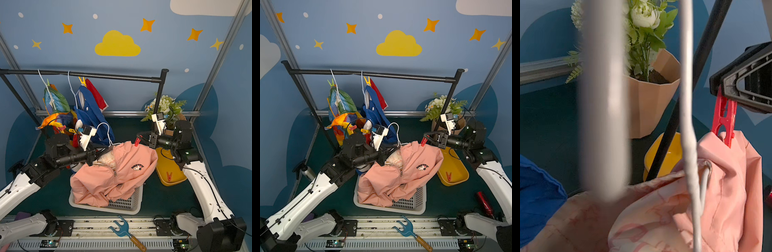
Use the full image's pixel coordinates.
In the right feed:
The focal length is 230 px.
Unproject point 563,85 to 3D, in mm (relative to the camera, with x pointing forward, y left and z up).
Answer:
(673, 208, 98)

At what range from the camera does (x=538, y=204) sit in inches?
7.43

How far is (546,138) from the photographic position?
0.55m

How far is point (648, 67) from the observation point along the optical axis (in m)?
0.52

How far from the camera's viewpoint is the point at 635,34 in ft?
1.31

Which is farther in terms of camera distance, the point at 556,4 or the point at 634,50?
the point at 556,4

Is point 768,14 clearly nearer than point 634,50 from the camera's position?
Yes

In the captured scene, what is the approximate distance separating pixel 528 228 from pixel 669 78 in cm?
47.3

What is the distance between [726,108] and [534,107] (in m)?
0.50

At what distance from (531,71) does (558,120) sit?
0.13 m

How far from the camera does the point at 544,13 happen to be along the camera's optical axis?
1.877ft

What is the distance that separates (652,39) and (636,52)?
2.07 inches

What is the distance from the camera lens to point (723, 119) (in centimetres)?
20.0

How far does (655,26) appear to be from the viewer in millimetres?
410

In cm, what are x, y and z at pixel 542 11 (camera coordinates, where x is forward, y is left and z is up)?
(56.7, 21.5, 23.2)

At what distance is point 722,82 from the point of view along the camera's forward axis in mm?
188

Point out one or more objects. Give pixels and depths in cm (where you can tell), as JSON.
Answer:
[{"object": "red clothespin", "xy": [722, 118], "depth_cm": 20.1}, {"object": "white hanger", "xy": [686, 53]}]
